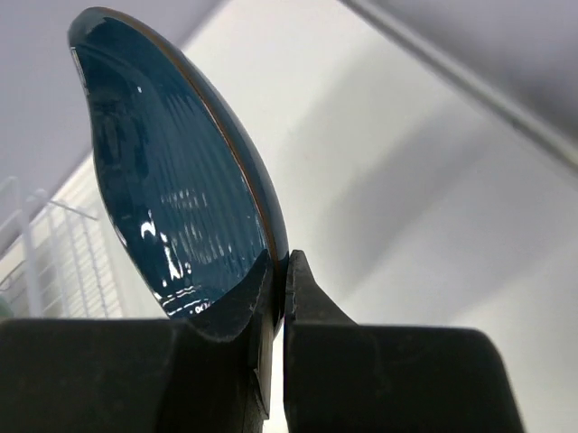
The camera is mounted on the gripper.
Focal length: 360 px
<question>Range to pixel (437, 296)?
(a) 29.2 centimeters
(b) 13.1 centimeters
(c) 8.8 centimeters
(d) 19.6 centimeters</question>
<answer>a</answer>
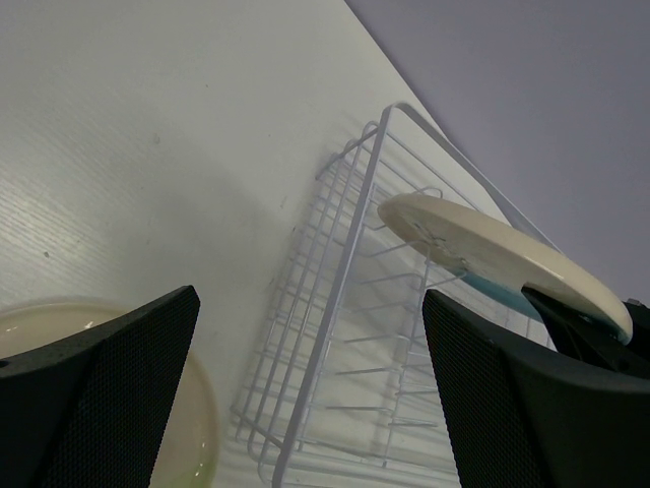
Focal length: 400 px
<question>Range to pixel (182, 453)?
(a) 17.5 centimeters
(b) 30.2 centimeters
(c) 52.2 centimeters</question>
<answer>b</answer>
